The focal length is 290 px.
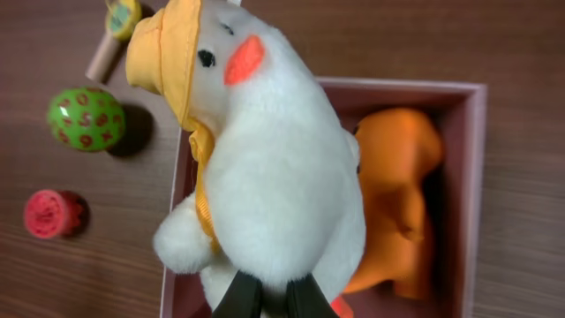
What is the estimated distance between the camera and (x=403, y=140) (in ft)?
0.662

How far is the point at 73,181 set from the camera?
324 millimetres

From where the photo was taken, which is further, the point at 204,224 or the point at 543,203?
the point at 543,203

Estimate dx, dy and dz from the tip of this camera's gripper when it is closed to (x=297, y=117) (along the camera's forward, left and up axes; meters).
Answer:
(0.001, -0.006, 0.048)

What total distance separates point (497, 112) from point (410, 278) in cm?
16.8

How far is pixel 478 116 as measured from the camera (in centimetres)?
16.9

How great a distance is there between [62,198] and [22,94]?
157mm

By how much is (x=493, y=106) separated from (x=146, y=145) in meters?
0.340

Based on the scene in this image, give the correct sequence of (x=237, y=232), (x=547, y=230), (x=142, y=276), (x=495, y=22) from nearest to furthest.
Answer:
(x=237, y=232) < (x=547, y=230) < (x=495, y=22) < (x=142, y=276)

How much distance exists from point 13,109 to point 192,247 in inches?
15.99

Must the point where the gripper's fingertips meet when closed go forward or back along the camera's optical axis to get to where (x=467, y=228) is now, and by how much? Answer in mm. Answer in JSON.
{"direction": "forward", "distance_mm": 72}

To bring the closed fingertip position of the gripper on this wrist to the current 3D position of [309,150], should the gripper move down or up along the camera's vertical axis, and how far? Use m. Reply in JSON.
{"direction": "up", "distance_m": 0.037}

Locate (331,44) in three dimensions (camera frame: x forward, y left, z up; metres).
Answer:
(0.282, -0.051, 0.112)

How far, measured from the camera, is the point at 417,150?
0.200 meters

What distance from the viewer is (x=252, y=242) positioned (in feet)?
0.252

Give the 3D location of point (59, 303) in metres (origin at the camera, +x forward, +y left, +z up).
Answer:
(0.314, 0.244, -0.161)

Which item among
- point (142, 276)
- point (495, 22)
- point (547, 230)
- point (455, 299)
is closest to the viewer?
point (455, 299)

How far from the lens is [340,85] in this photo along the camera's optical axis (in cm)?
18.8

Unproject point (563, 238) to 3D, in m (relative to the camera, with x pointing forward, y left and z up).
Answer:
(0.232, -0.231, -0.065)

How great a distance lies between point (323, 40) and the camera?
11.18 inches

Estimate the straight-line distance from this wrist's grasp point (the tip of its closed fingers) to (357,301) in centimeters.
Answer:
19.8

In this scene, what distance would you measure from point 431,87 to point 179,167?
0.173 m

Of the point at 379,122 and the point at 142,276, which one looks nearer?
the point at 379,122

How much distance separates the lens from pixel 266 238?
0.076 meters

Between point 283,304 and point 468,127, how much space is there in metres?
0.163

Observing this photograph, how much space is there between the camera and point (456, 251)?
0.177 m
